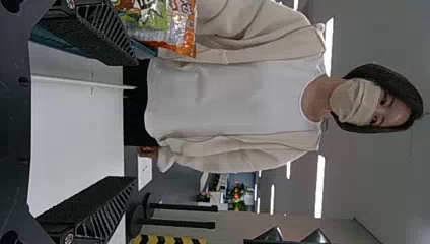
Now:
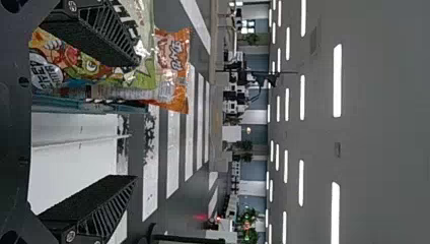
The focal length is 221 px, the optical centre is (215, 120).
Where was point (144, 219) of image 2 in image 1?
[140, 188]
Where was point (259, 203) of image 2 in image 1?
[248, 179]
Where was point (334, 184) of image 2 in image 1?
[320, 157]
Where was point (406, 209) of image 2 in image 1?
[383, 175]
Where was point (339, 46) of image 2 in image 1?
[331, 19]
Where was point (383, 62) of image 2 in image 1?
[374, 37]
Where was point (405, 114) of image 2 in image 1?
hidden
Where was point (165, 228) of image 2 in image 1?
[160, 198]
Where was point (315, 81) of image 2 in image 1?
hidden
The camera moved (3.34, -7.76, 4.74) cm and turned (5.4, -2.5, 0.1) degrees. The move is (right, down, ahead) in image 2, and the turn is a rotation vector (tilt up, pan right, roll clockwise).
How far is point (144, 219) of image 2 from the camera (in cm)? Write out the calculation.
Match in image 1: (140, 188)
Lens distortion: small
Without the rotation = (140, 188) rotated by (-5.4, 2.5, -0.1) degrees = (148, 211)
Parallax in y = 211 - 219 = -8 px, too small to triangulate
Estimated depth ≈ 246.0 cm
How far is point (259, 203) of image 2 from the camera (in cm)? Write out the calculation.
Match in image 1: (248, 179)
Lens distortion: small
Without the rotation = (248, 179) rotated by (-5.4, 2.5, -0.1) degrees = (259, 202)
Parallax in y = 202 - 203 = -1 px, too small to triangulate
Estimated depth ≈ 1430.8 cm
